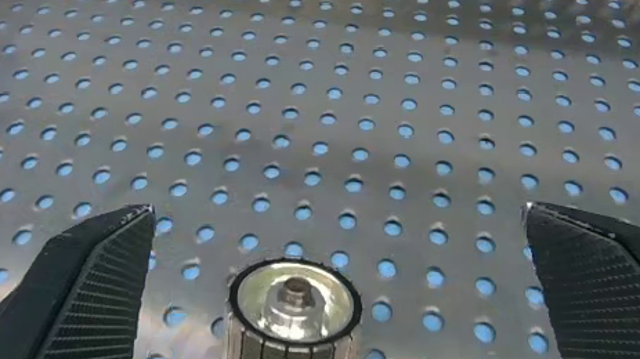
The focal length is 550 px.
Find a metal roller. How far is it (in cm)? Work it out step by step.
Pixel: (293, 311)
Edges: (227, 331), (358, 338)
Span in pixels = sqrt((358 - 227)**2 + (338 - 331)**2) = 131 px
True span ~ 3.5 cm
Depth = focal length * true span / span in pixels = 550 * 3.5 / 131 = 14.7 cm
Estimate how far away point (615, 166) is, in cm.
21.9
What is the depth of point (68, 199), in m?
0.21
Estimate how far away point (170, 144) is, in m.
0.23
